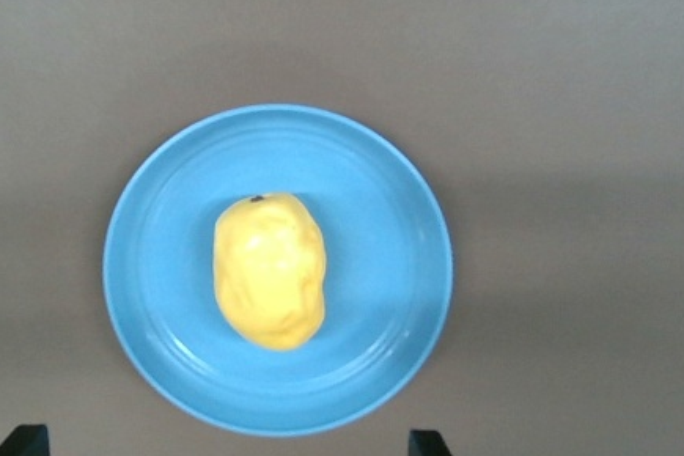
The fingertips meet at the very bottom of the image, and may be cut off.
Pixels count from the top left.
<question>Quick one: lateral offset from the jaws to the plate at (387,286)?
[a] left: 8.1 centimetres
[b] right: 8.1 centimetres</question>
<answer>b</answer>
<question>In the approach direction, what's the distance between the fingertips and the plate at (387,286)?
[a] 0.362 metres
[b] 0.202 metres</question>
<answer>b</answer>
